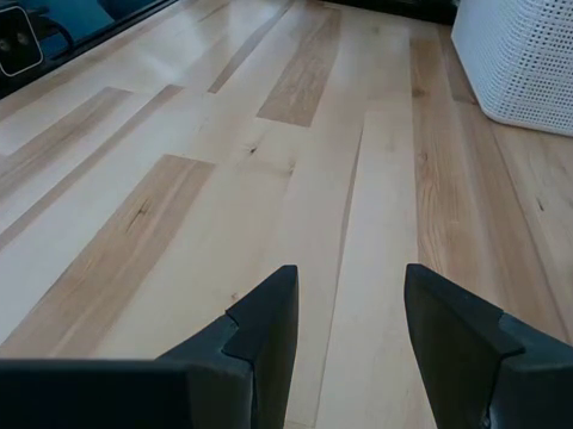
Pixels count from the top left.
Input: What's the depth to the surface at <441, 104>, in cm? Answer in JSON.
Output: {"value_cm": 38.3}
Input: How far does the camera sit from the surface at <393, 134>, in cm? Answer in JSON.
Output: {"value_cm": 32.9}
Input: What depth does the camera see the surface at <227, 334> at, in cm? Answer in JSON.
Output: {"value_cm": 6.8}
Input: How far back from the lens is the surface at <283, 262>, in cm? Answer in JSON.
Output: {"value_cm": 21.5}
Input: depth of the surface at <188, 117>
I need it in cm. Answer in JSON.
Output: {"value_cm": 31.5}
